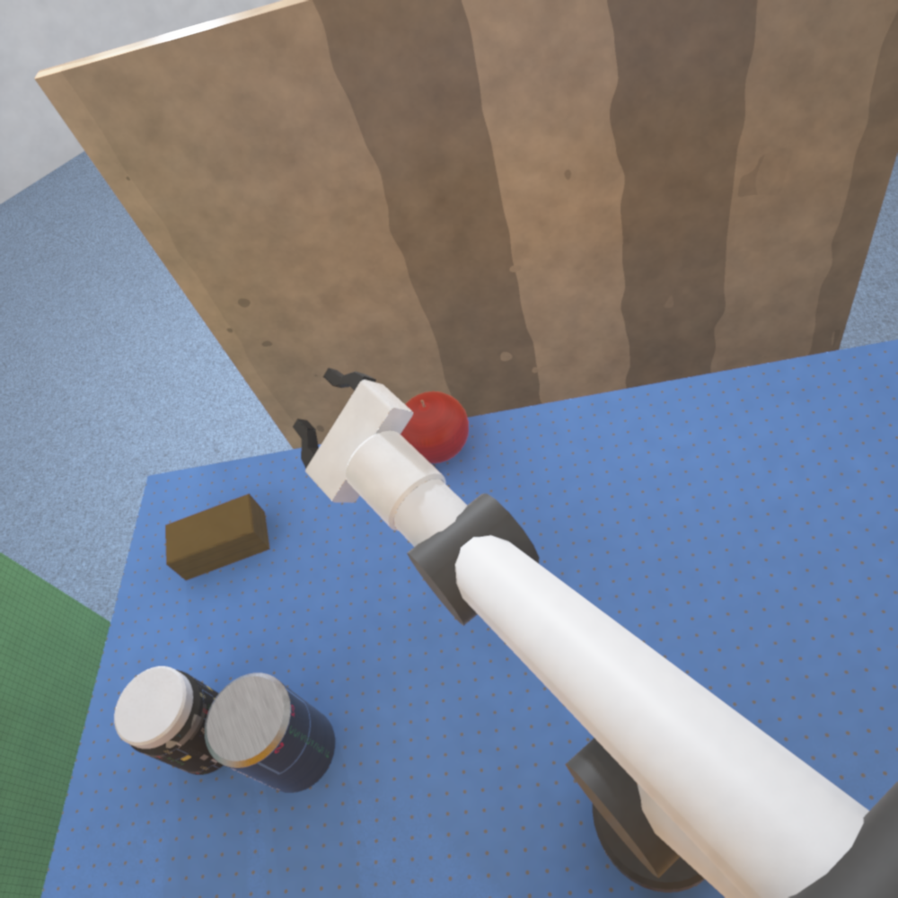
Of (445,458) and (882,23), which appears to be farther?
(882,23)

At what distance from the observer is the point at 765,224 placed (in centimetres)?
105.0

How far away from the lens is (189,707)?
0.599 metres

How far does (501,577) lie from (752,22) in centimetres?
74.0

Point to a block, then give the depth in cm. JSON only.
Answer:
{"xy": [216, 537], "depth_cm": 76.6}

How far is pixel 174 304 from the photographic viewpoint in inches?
88.69

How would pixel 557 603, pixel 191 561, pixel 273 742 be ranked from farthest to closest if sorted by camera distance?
1. pixel 191 561
2. pixel 273 742
3. pixel 557 603

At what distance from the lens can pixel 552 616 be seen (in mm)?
432

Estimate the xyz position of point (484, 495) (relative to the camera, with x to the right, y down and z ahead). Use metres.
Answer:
(0.029, 0.038, 0.588)

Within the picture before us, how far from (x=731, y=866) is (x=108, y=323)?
7.873ft

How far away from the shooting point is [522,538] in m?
0.563

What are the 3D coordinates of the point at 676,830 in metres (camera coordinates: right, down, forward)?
(0.109, 0.183, 0.341)

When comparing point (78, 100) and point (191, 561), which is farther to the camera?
point (78, 100)

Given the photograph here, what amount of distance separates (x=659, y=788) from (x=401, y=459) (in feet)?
1.163

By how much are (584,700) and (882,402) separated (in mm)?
539

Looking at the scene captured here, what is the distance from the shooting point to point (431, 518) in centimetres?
58.3

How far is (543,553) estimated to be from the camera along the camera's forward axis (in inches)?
28.13

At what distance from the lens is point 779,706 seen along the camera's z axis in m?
0.585
